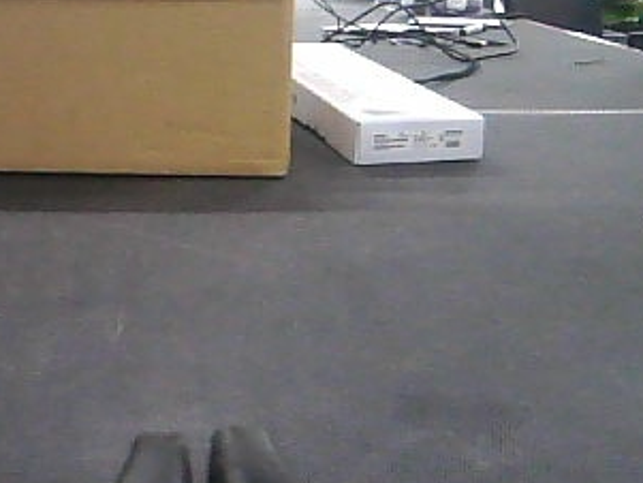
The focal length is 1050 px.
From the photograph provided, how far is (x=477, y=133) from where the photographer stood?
111.7 centimetres

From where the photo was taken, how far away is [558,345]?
666 mm

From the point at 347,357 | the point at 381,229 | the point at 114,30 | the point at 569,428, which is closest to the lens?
the point at 569,428

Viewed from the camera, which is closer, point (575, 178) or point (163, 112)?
point (163, 112)

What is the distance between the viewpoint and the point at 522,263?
31.90 inches

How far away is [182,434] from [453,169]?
61.0cm

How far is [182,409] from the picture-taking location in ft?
1.819

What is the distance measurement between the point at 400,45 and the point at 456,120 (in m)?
0.922

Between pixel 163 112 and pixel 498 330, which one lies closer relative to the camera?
pixel 498 330

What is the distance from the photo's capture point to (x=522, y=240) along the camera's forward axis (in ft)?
2.837

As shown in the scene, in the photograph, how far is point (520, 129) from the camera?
1294mm

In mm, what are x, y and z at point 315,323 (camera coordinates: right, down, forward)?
(-4, 52, 677)

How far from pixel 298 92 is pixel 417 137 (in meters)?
0.225

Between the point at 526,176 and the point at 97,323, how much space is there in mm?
549

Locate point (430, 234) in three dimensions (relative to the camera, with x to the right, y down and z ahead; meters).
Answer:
(0.088, -0.006, 0.873)

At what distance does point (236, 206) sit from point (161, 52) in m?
0.166

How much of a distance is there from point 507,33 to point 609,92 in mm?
661

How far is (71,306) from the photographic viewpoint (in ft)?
2.243

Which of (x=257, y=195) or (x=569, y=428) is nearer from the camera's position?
(x=569, y=428)

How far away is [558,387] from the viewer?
1.995 feet

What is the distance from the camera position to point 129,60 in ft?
3.164

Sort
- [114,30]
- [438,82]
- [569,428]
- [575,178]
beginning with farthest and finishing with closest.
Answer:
1. [438,82]
2. [575,178]
3. [114,30]
4. [569,428]

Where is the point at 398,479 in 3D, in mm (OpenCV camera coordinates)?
(35, 111, 501)
